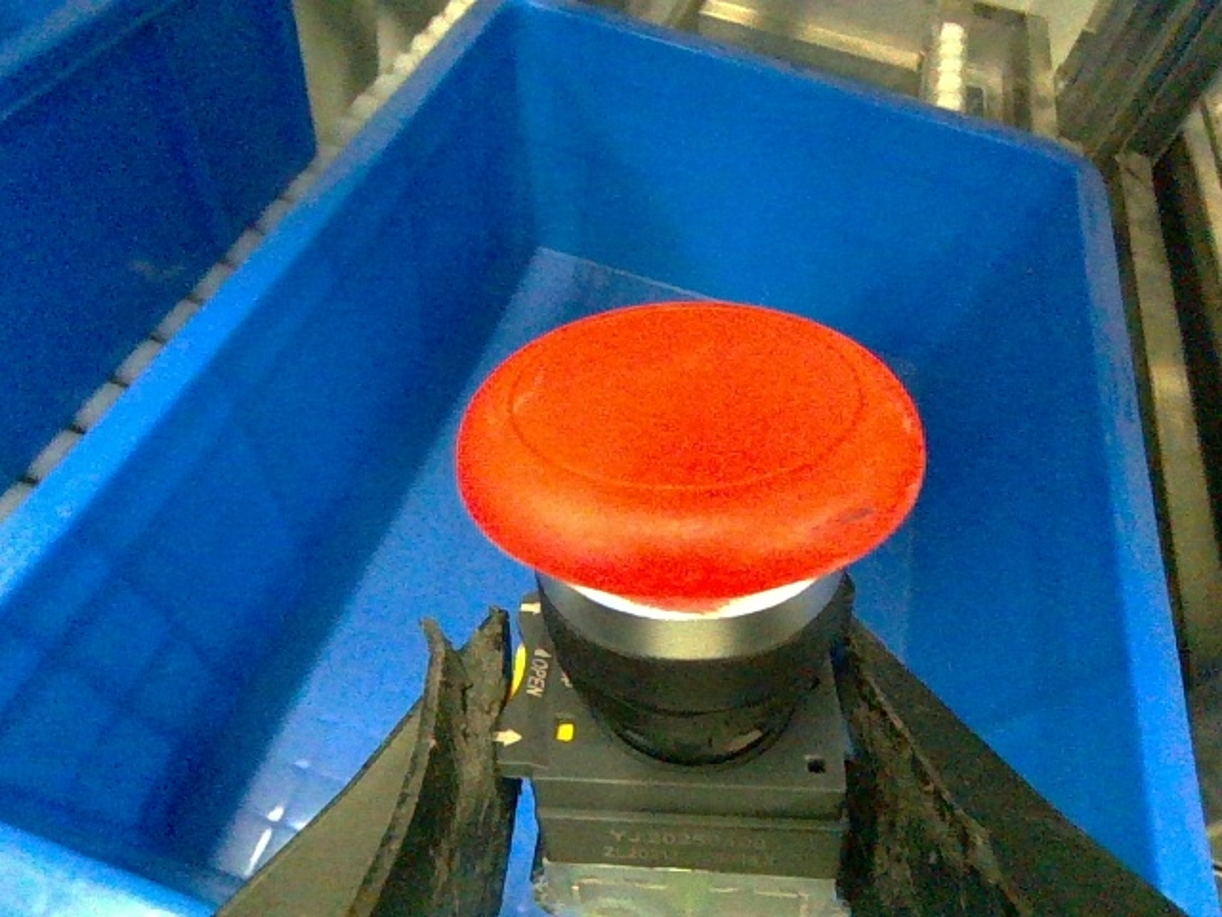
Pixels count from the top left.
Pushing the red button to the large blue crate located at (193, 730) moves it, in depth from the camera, farther
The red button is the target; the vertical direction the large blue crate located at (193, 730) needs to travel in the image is up.
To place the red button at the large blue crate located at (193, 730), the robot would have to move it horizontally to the left in the image.
